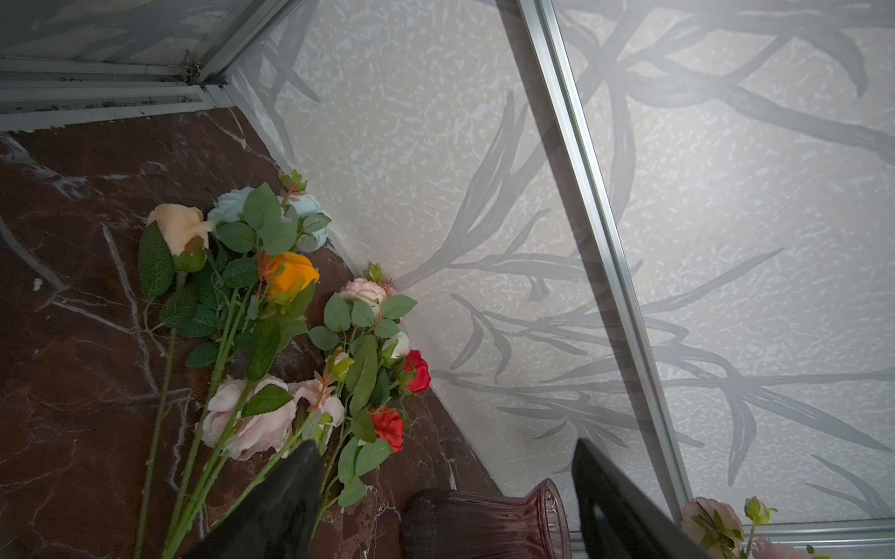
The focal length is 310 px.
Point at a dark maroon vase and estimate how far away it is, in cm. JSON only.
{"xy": [455, 525], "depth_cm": 42.0}
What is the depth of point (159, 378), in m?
0.267
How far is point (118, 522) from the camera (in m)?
0.223
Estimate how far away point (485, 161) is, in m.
0.451
